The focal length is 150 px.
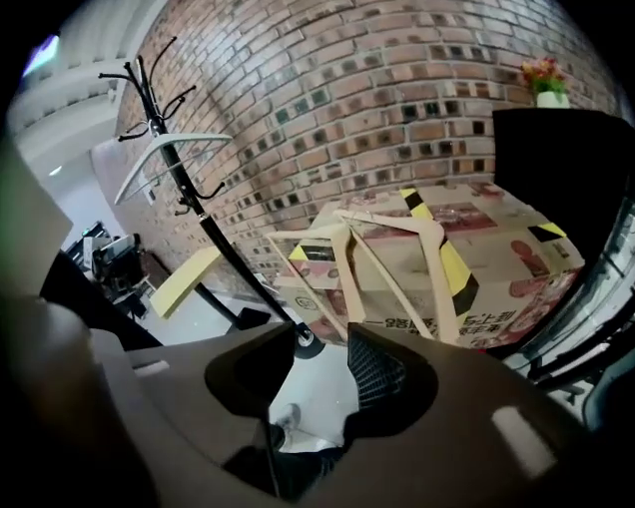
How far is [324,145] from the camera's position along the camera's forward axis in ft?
1.392

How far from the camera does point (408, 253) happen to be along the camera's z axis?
0.760 ft

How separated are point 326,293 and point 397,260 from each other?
12.8 centimetres

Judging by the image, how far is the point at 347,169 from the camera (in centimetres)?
45.4

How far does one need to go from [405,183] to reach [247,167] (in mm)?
616

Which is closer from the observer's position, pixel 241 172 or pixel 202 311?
pixel 241 172

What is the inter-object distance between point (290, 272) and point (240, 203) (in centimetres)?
60.4

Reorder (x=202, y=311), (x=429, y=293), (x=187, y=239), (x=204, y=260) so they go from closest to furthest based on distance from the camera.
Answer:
(x=429, y=293), (x=204, y=260), (x=187, y=239), (x=202, y=311)

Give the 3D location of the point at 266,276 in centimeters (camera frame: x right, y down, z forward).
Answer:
(-38.2, 17.1, 108.3)

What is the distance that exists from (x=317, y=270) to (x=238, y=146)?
61.5 cm

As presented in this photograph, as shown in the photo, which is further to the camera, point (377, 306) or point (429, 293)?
point (377, 306)

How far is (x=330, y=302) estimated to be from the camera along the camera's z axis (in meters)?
0.253

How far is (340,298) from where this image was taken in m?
0.235

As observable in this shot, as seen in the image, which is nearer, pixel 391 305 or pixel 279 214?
pixel 391 305

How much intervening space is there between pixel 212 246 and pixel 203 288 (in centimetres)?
34.3

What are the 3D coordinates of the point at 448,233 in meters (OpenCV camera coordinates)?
(0.246, -0.039, 0.227)

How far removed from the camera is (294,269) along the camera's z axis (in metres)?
0.289

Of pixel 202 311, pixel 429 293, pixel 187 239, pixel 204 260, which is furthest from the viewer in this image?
pixel 202 311

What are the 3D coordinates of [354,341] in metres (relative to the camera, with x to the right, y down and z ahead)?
(0.023, 0.055, 0.084)

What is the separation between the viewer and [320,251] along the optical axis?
12.36 inches

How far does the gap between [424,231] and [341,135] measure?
376mm

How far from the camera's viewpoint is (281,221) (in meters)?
0.689

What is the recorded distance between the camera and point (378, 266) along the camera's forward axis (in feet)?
0.746
